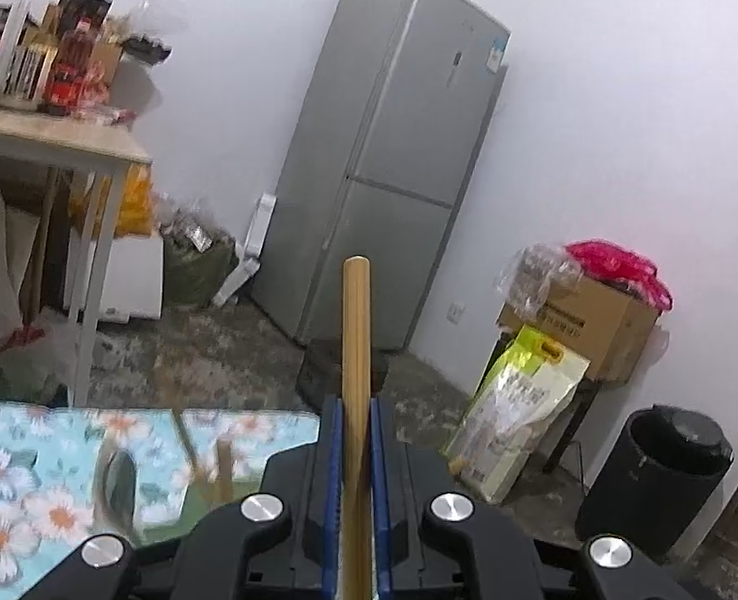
The surface at (271,287) closer than 6 ft to the lens? (Y/N)

N

Compare the depth of the surface at (344,13) and the surface at (685,343). Which is farther?

the surface at (344,13)

How far is it from the surface at (685,343) over to the surface at (210,231)? Round it.

around 6 ft

Tell me if the surface at (210,231) is farther away than the surface at (618,312). (Y/N)

Y

Find the distance between the surface at (618,58) and the camera. Round it.

around 6 ft

Say how far the surface at (534,16) is from the surface at (618,58). Round it.

around 2 ft

